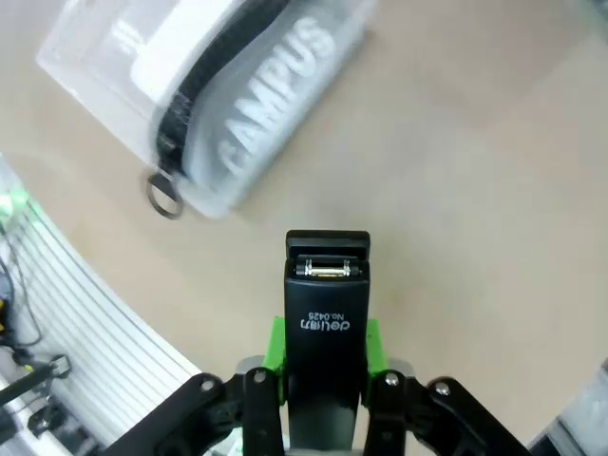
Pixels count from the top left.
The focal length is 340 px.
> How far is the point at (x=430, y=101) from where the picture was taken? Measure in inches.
I'd estimate 11.2 in.
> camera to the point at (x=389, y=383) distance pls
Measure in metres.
About 0.107 m from the camera.
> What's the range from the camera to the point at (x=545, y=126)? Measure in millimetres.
The depth is 269 mm.
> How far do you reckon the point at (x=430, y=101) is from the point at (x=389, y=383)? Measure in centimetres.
They're about 26.4 cm apart.
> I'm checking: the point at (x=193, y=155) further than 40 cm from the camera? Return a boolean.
false
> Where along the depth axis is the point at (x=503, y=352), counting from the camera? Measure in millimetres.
It's roughly 306 mm from the lens.
